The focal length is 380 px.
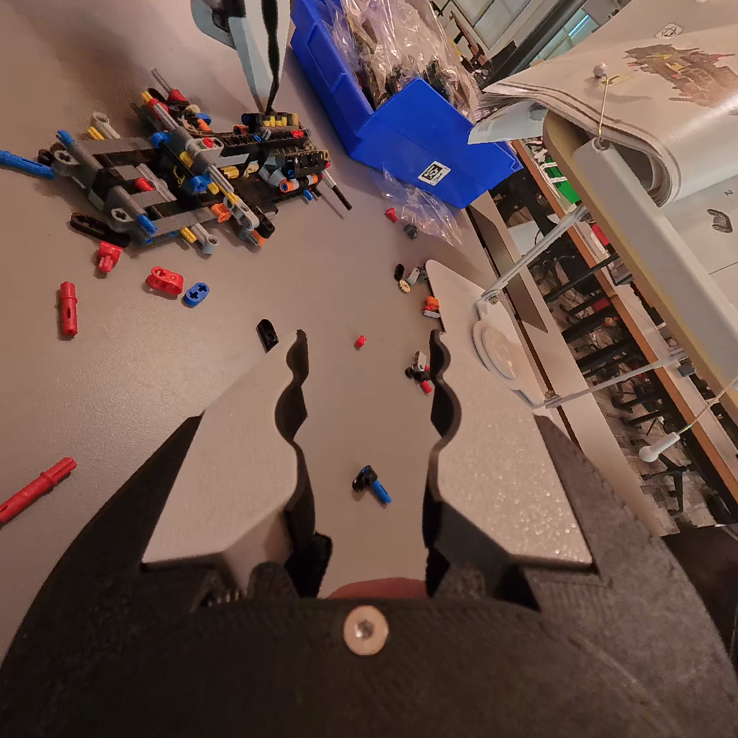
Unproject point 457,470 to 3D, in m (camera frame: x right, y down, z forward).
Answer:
(0.018, 0.021, 0.077)

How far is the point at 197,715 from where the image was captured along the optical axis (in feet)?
0.14

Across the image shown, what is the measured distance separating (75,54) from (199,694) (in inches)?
12.92

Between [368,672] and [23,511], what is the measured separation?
0.431ft

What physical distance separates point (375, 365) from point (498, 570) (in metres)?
0.21

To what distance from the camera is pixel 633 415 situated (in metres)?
3.86

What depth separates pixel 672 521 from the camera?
3133 mm

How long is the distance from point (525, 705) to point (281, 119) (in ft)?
1.12

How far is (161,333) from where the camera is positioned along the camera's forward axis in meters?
0.18

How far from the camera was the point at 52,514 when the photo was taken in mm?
123

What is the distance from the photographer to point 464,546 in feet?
0.23

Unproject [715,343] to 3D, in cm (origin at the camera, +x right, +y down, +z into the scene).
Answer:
(23.5, -1.7, 25.5)

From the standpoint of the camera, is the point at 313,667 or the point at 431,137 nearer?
the point at 313,667

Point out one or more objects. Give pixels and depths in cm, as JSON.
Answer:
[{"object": "long red axle", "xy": [33, 490], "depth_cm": 11.8}, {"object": "blue connector", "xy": [196, 294], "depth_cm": 19.6}, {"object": "stand", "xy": [668, 250], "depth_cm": 26.3}]

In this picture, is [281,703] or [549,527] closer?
[281,703]

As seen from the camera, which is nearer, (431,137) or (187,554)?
(187,554)

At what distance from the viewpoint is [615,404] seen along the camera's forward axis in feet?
12.12

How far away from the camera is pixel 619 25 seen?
366 mm
